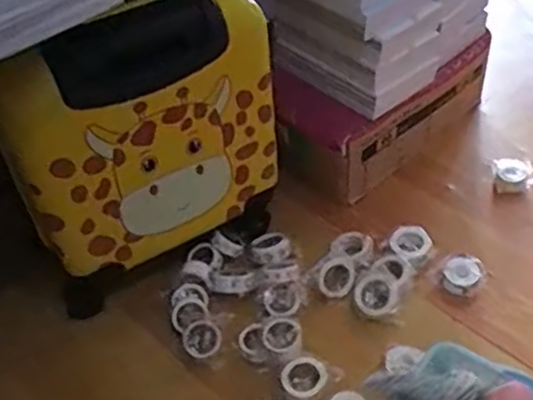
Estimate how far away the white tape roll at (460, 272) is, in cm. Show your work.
Endpoints: (440, 275), (485, 275)
Physical size ≈ 6.9 cm
Apparent size = 485 - 440 = 45 px
Focal length ≈ 680 px
Distance = focal length · physical size / apparent size = 680 · 6.9 / 45 = 104.3 cm
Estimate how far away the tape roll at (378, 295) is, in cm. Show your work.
Endpoints: (376, 271), (376, 319)
Physical size ≈ 7.1 cm
Apparent size = 319 - 271 = 48 px
Distance = focal length · physical size / apparent size = 680 · 7.1 / 48 = 100.6 cm
